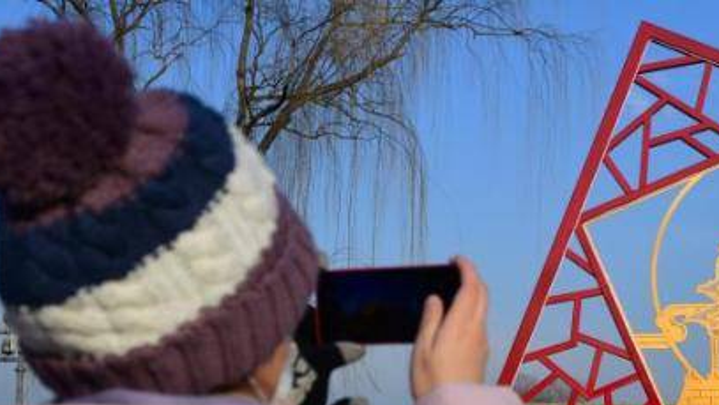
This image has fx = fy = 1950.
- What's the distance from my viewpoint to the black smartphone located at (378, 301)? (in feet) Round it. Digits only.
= 6
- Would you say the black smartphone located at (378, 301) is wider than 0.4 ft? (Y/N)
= N
